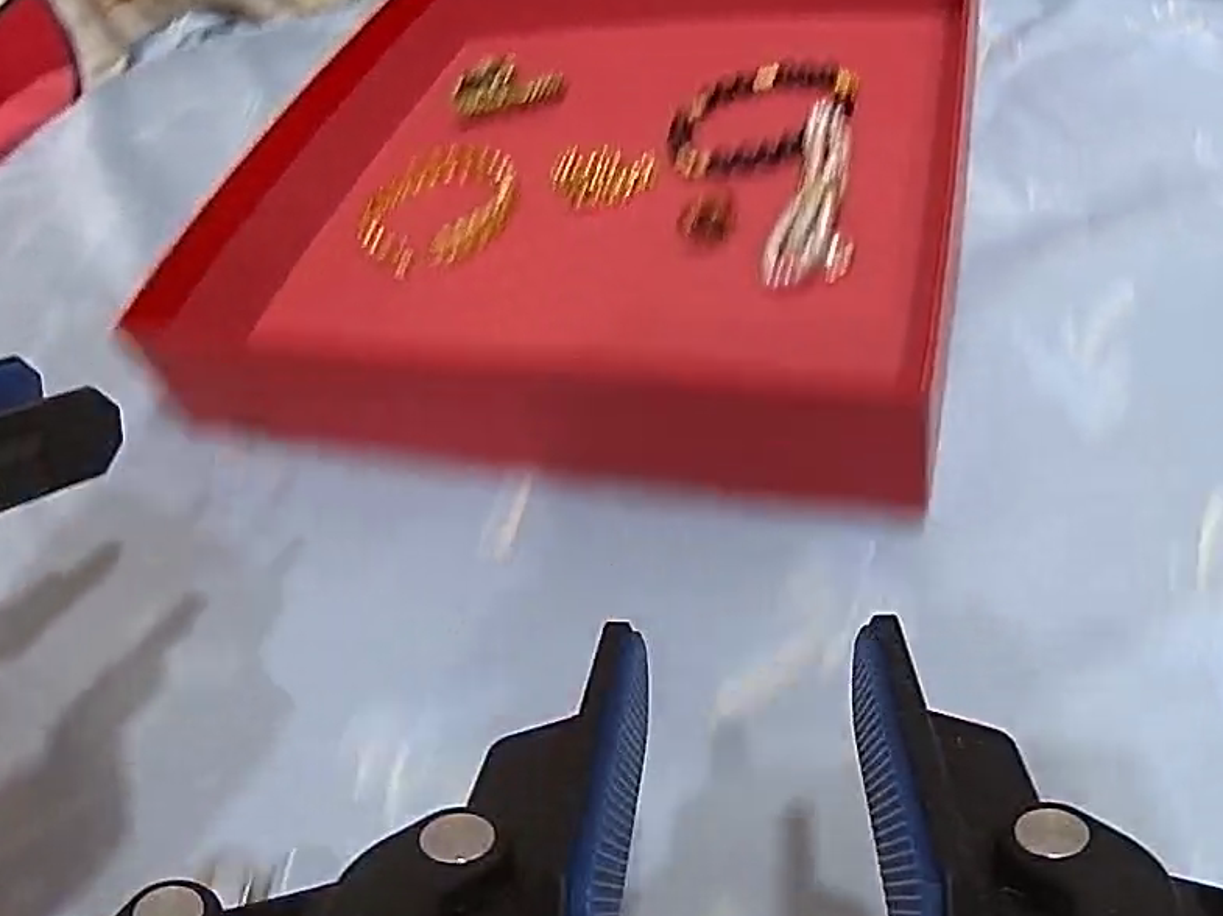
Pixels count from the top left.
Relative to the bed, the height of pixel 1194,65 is 26 millimeters.
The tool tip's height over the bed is 67 millimeters.
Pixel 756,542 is 0 millimeters above the bed.
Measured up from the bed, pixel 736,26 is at 23 millimeters.
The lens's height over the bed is 184 millimeters.
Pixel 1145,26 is 31 millimeters above the bed.
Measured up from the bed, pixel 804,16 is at 25 millimeters.
